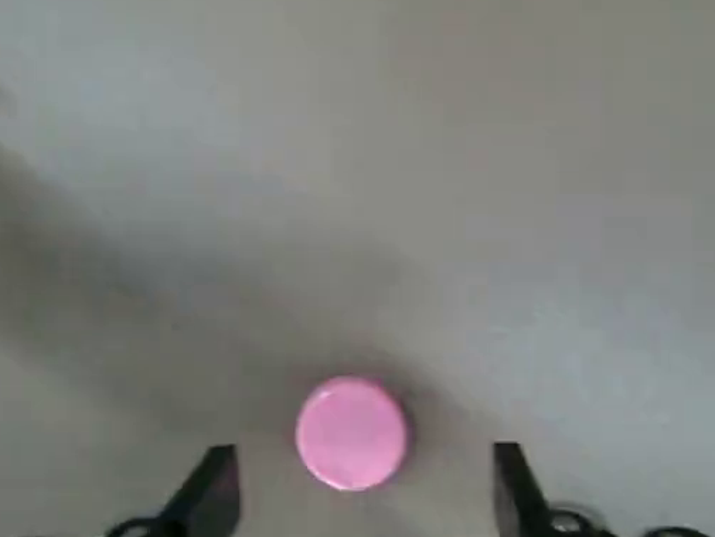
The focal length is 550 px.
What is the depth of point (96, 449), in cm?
21.8
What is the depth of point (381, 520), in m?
0.216
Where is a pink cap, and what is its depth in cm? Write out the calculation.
Pixel: (353, 432)
Edges: (310, 393), (392, 475)
Span in pixels = √((392 - 310)² + (475 - 393)²) = 116 px
Physical span ≈ 4.3 cm
Distance from the camera = focal length × physical span / span in pixels = 550 × 4.3 / 116 = 20.4 cm
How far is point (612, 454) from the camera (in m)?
0.218
